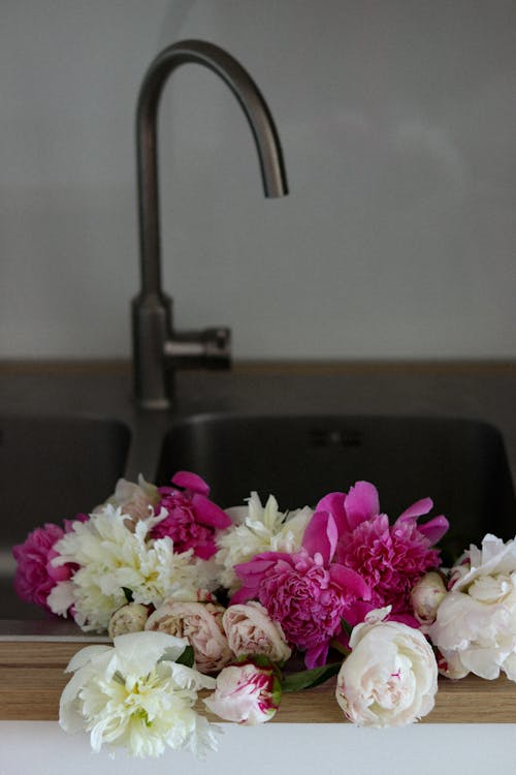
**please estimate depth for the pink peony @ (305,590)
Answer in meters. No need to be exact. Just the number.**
1.3

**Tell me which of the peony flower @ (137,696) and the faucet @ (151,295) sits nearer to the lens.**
peony flower

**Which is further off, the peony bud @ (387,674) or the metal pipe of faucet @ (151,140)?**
metal pipe of faucet

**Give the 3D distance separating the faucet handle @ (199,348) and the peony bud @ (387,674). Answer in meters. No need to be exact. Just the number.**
0.6

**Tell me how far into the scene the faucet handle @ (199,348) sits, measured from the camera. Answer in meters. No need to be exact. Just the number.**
1.9

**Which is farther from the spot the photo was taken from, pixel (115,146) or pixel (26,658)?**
pixel (115,146)

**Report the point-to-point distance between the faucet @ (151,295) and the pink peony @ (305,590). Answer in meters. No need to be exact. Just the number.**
0.6

